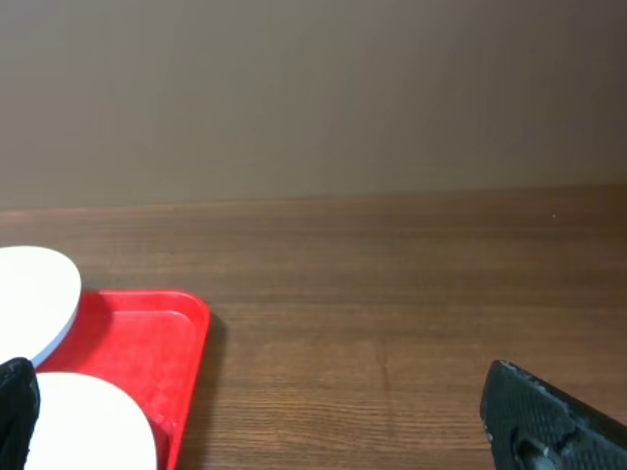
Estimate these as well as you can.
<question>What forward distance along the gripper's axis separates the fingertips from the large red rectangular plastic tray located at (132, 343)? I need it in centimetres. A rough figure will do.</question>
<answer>23</answer>
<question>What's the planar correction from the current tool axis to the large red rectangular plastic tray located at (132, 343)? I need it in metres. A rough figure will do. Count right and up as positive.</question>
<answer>-0.11, -0.18</answer>
